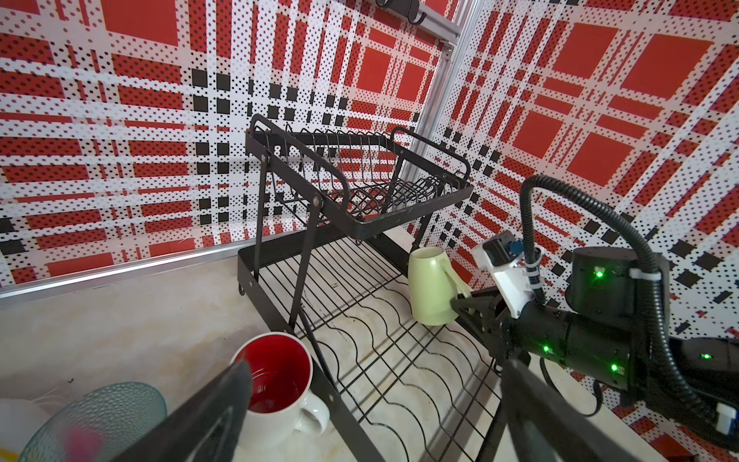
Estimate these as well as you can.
Q: To stop the pale-green mug seen at (435, 281) from being pushed sideways into the white red-lined mug seen at (273, 364), which side of the pale-green mug seen at (435, 281) should a stopper go on, left or right, as the camera sees it?
A: left
Q: To pan the camera from the pale-green mug seen at (435, 281) toward the white red-lined mug seen at (273, 364), which way should it turn, right or left?
A: left
